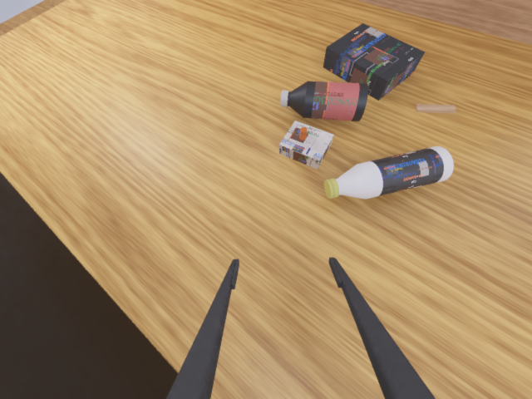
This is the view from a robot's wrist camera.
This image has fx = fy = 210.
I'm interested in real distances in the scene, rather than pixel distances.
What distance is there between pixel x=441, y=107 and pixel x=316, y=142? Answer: ~271 millimeters.
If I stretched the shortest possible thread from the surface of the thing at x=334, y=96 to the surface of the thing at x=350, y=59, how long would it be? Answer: ~39 millimeters.
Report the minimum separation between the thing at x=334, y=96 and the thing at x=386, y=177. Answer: ~97 millimeters.
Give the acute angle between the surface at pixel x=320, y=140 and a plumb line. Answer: ~90 degrees.
